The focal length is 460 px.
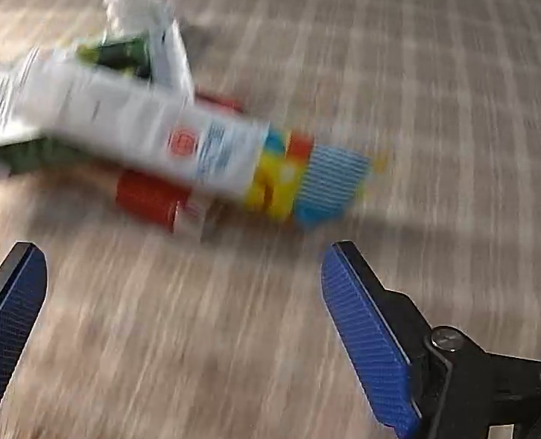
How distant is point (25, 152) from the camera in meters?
0.22

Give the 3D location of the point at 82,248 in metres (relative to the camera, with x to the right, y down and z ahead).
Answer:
(-0.100, 0.018, 0.234)

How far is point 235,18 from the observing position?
13.05 inches

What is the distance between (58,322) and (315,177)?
5.78 inches

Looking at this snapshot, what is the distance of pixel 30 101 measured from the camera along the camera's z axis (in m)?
0.21

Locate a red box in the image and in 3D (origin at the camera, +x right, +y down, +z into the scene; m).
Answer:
[161, 202], at (-0.055, -0.008, 0.228)

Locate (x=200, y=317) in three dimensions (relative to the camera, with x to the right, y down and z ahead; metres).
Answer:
(-0.032, 0.048, 0.216)

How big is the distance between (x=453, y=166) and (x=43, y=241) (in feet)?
0.79

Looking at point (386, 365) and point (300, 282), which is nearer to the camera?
point (386, 365)

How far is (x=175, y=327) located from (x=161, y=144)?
3.47 inches

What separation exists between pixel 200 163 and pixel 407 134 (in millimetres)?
135

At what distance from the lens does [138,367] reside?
204 mm

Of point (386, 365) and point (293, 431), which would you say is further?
point (293, 431)

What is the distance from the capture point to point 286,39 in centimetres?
31.8

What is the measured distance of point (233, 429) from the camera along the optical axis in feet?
0.62

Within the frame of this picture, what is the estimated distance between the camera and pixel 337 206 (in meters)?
0.22

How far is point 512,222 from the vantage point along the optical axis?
9.37 inches

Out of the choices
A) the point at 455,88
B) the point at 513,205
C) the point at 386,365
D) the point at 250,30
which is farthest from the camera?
the point at 250,30

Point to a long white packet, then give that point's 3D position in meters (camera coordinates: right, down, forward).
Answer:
(165,139), at (-0.049, -0.037, 0.207)
